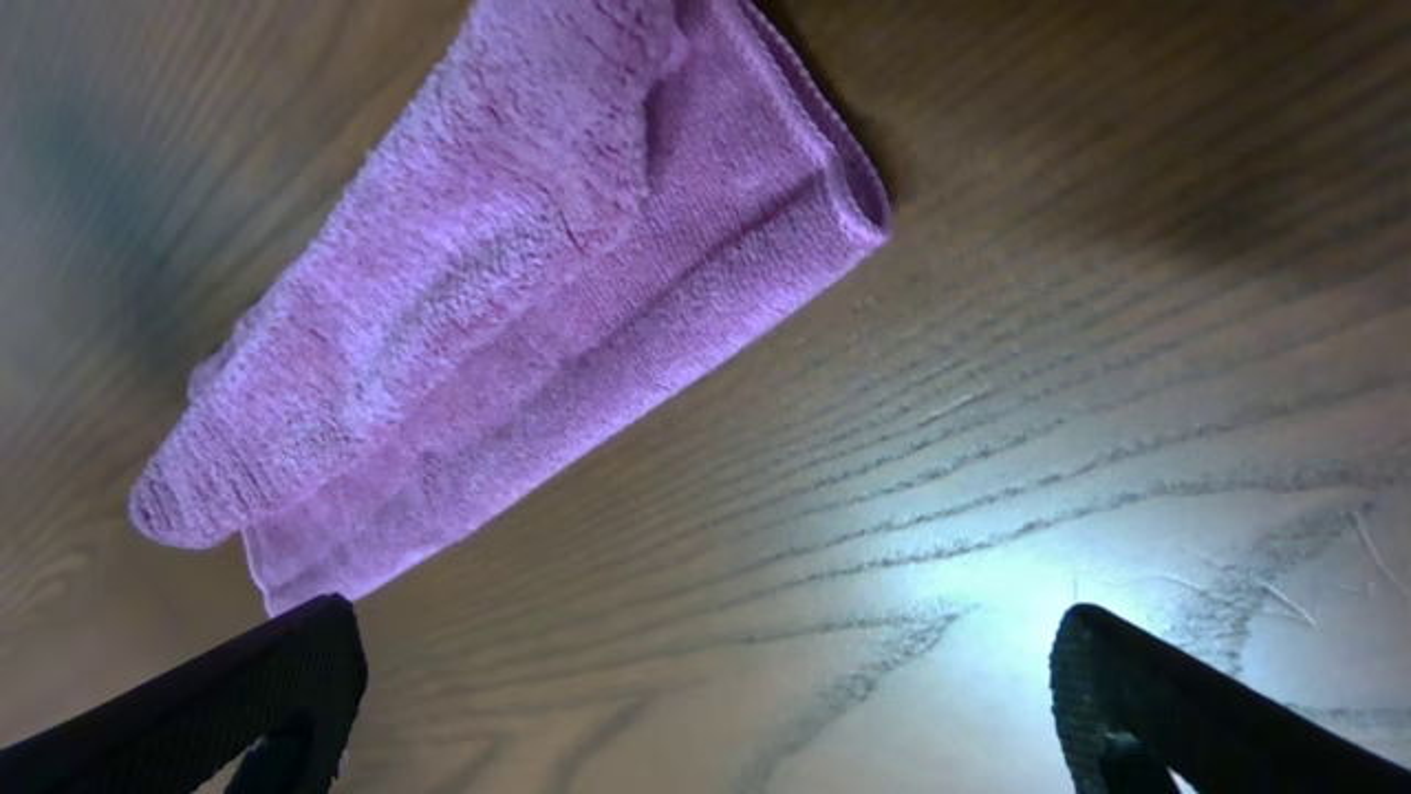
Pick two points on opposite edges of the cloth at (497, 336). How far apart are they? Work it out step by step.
Actual span ≈ 9.9 cm
Edge pixels: (370, 155), (581, 454)
Apparent span = √((581 - 370)² + (454 - 155)²) = 366 px
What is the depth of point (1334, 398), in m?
0.129
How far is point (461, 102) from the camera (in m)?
0.157
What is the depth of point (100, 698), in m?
0.501
